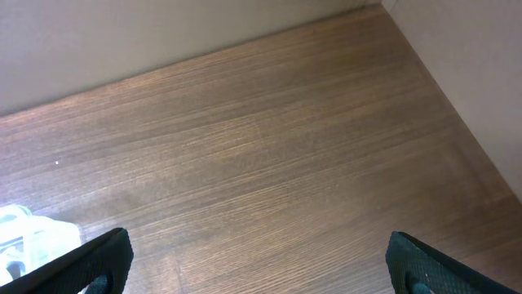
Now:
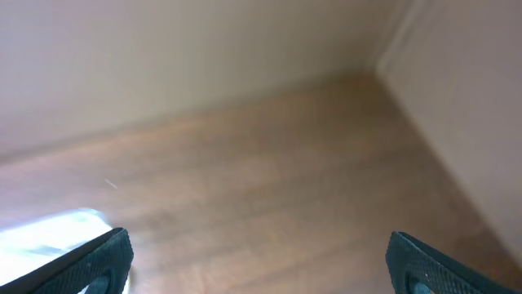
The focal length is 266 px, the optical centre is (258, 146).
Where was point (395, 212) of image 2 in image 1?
[400, 180]
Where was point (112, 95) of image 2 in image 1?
[32, 50]
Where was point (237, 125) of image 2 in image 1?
[209, 81]
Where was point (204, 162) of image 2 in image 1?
[170, 130]
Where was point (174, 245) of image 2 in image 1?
[139, 234]
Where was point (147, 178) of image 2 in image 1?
[100, 155]
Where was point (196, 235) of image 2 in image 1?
[165, 221]
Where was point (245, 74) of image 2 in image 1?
[212, 13]
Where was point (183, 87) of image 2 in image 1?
[130, 35]
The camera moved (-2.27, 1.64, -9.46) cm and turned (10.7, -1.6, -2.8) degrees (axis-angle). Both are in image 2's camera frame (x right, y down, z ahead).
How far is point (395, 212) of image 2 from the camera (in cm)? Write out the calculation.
In image 1: (400, 180)
Lens distortion: small
With the camera's turn undone = (400, 180) rotated by (-10.7, 1.6, 2.8) degrees = (413, 241)
Parallax in y = 241 - 212 = 29 px
Pixels from centre = 241 - 146 = 95 px
Depth = (focal length · move down - pixels from centre · move ahead) / parallax = (266 · 1.64 - 95 · (-9.46)) / 29 = (436.24 - (-898.7)) / 29 = 1334.94 / 29 = 46.0 cm
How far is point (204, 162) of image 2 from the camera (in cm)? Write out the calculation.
In image 1: (170, 130)
Lens distortion: small
With the camera's turn undone = (170, 130) rotated by (-10.7, 1.6, 2.8) degrees = (177, 176)
Parallax in x = 177 - 204 = -27 px
Pixels from centre = 177 - 258 = -81 px
Depth = (focal length · move right - pixels from centre · move ahead) / parallax = (266 · (-2.27) - (-81) · (-9.46)) / (-27) = (-603.82 - 766.26) / (-27) = -1370.08 / (-27) = 50.7 cm
